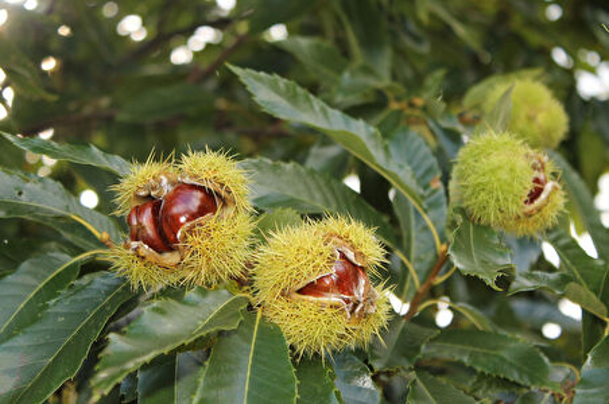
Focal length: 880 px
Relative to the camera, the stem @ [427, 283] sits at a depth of 522 millimetres.
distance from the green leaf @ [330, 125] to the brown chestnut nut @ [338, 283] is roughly 122 millimetres
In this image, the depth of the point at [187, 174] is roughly 433 millimetres.
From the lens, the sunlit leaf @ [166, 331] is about 374 millimetres away.
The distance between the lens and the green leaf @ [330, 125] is 501 millimetres.
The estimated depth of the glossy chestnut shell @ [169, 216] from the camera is 424 millimetres.
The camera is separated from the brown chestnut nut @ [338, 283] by 411 millimetres.
